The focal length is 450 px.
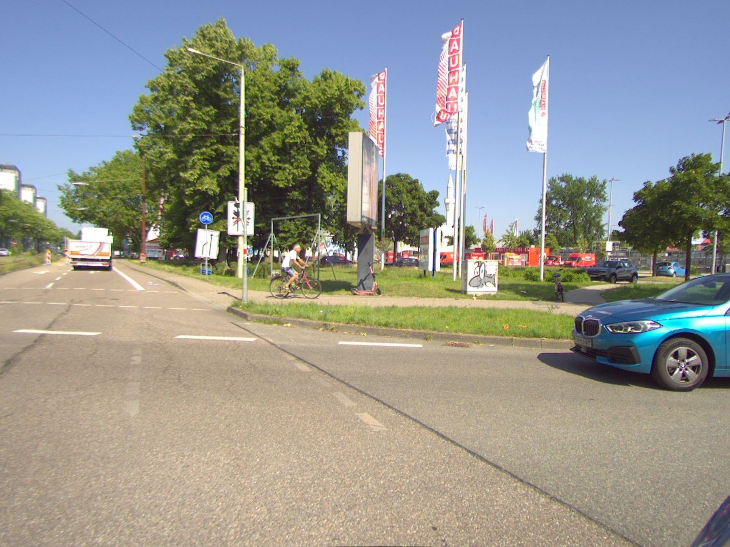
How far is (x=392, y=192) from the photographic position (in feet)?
128

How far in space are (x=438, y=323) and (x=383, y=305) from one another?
10.3 ft

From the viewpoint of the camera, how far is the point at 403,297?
15432mm

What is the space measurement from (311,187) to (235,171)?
9335mm

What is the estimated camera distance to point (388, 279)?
22.0 meters

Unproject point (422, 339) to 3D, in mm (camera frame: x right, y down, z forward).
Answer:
(1088, 1199, 8467)

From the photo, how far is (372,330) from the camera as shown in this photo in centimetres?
920

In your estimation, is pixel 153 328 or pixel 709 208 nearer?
pixel 153 328

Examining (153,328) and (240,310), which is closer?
(153,328)

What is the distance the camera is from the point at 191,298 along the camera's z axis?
1540cm

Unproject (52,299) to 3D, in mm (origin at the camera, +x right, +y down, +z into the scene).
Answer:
(-9136, 737, 13656)

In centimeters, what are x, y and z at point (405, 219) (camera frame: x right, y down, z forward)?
(345, -435, 3774)

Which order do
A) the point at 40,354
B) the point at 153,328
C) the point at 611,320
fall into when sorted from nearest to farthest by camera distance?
1. the point at 611,320
2. the point at 40,354
3. the point at 153,328

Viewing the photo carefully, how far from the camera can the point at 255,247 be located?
46.5 m

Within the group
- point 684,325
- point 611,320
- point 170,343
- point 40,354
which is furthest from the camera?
point 170,343

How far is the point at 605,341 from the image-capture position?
19.2ft

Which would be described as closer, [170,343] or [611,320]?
[611,320]

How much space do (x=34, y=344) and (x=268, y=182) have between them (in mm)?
37452

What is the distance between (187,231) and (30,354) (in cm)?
4131

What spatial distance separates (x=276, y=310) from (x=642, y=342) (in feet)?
24.6

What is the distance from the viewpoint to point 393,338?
8593 mm

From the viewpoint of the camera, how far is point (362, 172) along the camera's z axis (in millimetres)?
14786

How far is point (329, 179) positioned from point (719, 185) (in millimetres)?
27184
